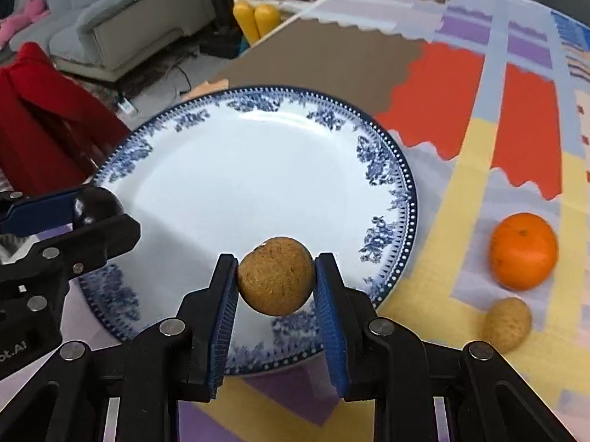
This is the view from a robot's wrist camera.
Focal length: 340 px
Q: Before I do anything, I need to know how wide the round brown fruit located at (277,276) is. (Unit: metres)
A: roughly 0.029 metres
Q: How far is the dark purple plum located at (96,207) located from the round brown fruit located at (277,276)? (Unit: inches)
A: roughly 3.7 inches
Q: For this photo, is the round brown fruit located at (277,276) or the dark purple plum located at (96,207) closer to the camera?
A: the round brown fruit
